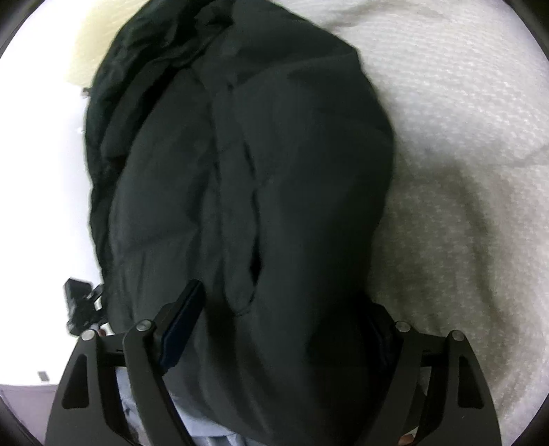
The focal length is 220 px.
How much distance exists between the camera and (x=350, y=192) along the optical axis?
0.08m

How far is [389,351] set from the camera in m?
0.06

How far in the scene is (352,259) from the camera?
82 millimetres

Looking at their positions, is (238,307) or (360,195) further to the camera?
(238,307)

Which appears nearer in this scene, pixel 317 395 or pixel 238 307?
pixel 317 395

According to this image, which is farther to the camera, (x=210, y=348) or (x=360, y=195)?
(x=210, y=348)

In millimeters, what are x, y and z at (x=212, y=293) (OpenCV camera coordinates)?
(-34, 39, 112)

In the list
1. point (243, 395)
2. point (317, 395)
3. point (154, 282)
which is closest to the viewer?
point (317, 395)

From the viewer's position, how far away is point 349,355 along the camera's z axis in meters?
0.07

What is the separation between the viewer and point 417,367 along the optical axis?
46 millimetres

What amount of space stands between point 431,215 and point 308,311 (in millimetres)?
69

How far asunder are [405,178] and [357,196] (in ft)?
0.10

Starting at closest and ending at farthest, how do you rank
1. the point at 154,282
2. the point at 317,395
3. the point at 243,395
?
the point at 317,395, the point at 243,395, the point at 154,282

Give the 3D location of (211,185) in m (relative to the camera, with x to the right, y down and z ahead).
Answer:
(-0.039, -0.023, 0.127)

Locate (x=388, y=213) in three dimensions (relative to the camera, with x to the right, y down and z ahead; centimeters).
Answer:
(5.4, -0.5, 9.1)

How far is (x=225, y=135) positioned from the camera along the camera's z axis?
119 mm

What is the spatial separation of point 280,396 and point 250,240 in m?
0.07

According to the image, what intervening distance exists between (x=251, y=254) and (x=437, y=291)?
92mm

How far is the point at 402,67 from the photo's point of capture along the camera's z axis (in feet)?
0.26

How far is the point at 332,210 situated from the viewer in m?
0.08

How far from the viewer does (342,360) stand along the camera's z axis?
2.75 inches

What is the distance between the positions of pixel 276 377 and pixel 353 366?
0.03 metres

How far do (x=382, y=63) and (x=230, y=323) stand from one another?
0.550ft
